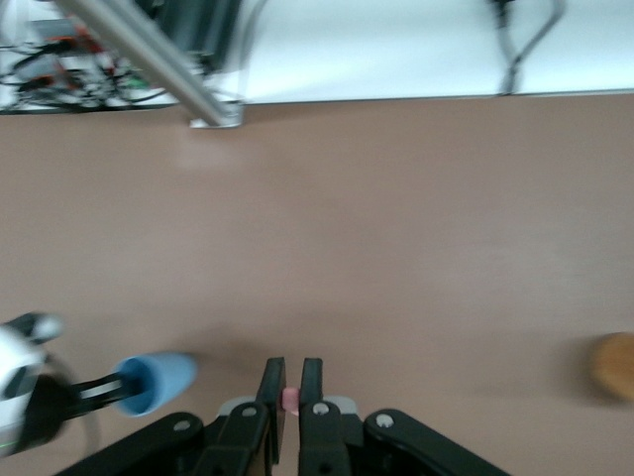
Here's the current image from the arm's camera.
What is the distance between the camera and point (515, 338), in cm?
about 50.5 centimetres
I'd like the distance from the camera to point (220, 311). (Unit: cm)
about 59.6 centimetres
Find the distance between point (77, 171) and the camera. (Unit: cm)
about 68.6 centimetres
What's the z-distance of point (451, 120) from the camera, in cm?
about 55.6 centimetres
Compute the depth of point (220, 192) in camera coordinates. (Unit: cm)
about 61.9 centimetres
